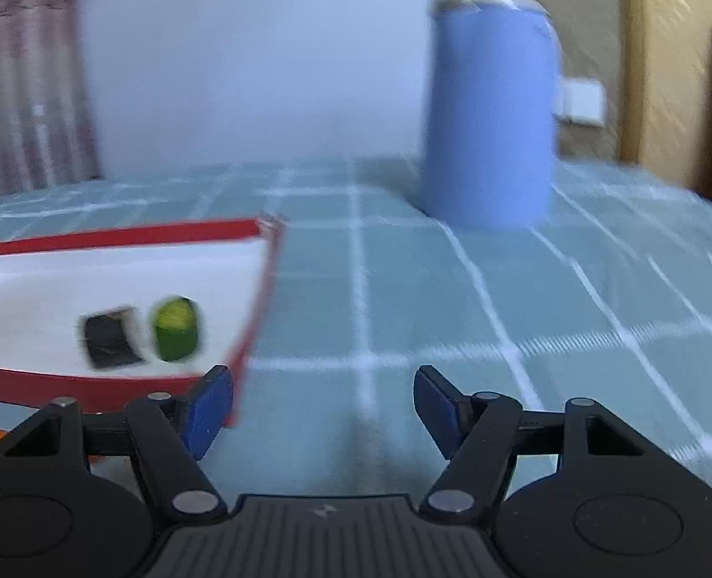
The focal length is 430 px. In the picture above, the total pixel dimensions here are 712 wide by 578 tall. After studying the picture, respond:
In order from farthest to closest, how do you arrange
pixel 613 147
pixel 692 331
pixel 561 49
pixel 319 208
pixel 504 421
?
pixel 613 147, pixel 561 49, pixel 319 208, pixel 692 331, pixel 504 421

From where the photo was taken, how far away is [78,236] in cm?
33.8

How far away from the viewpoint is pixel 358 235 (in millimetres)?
398

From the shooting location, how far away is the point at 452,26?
1.092ft

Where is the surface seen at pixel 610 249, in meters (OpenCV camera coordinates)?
(0.242, -0.034, 0.362)

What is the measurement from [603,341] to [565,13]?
0.816m

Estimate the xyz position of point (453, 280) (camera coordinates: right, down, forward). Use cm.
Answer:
(7.4, -0.6, 32.3)

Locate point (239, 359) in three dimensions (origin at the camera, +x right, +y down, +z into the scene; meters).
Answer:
(-0.057, 0.035, 0.208)

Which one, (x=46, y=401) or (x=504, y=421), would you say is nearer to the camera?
(x=504, y=421)

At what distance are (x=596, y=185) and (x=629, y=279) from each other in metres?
0.293

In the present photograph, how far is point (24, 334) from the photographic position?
0.845ft

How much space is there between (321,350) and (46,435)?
7.49 inches

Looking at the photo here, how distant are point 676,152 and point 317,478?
1087 mm

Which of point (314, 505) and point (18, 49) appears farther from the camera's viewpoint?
point (18, 49)

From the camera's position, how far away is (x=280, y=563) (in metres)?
0.046

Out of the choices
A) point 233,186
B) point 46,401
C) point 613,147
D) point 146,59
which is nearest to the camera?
point 46,401

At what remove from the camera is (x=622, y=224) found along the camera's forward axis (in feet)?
1.372

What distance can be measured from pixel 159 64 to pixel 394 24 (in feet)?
2.234

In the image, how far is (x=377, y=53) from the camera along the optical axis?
0.940m

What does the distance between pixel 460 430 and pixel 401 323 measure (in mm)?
184

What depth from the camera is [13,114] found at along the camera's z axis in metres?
0.927

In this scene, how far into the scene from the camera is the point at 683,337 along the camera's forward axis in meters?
0.243

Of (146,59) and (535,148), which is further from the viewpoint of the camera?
(146,59)
